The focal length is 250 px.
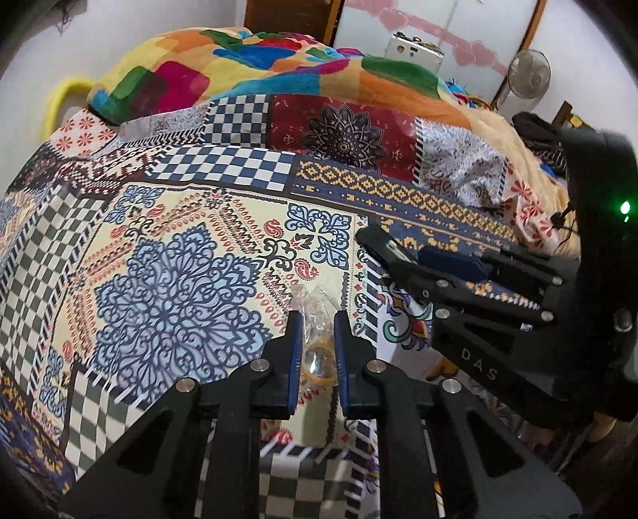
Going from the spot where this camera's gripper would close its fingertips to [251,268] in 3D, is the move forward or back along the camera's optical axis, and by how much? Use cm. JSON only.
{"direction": "forward", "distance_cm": 2.6}

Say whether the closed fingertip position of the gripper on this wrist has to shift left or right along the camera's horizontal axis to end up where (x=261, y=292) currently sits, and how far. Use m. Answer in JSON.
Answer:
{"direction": "left", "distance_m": 0.036}

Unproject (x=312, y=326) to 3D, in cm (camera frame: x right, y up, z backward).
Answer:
(-0.4, -3.9, -13.5)

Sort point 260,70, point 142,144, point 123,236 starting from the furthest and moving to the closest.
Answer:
point 260,70
point 142,144
point 123,236

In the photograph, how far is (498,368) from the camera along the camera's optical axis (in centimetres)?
6.8

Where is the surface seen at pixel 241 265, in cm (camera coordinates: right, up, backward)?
(-5.2, -0.5, -15.7)

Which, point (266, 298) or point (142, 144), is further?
point (142, 144)

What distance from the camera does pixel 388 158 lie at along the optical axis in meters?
0.302

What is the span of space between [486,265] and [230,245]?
0.175 metres

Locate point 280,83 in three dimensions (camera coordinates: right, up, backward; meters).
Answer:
(-0.054, 0.238, -0.271)

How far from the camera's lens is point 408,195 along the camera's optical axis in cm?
22.9

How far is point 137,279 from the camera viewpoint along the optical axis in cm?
13.5

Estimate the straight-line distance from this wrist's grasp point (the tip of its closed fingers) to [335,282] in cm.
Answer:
3.8

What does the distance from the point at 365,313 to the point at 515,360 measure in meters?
0.099

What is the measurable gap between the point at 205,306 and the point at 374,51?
1941 millimetres

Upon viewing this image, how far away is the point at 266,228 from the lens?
0.578ft

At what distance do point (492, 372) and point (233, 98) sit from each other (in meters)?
0.393

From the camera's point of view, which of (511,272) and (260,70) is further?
(260,70)

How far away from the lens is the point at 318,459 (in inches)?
3.90

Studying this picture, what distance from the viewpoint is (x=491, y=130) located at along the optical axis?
306 mm

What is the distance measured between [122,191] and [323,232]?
0.670ft

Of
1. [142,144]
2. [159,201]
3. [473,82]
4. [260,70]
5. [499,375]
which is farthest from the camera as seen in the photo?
[473,82]

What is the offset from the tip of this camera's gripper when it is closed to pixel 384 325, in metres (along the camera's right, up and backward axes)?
(0.042, -0.010, -0.020)

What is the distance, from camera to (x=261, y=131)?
294 mm

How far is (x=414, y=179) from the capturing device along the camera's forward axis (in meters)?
0.308

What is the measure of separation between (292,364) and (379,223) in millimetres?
148

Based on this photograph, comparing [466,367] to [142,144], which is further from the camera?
[142,144]
